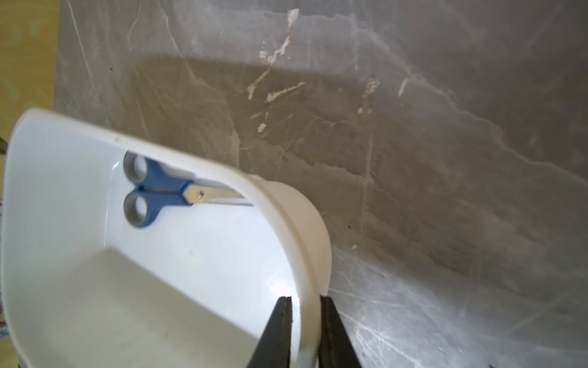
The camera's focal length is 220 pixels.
1. The spot at x=435, y=181 from the spot at x=217, y=240, distance? Use cm. Round it. Just the number.
15
2. Of the spot at x=433, y=185 and the spot at x=159, y=308, which sits deeper in the scene?
spot at x=159, y=308
3. please estimate depth for the spot at x=217, y=240
Use cm. Round it. Just the number.
17
4. Which is farther out, the spot at x=435, y=181 or the spot at x=314, y=309?
spot at x=435, y=181
5. Looking at this photo, what's the depth of the spot at x=427, y=153? Use cm. Round it. Just the number.
11
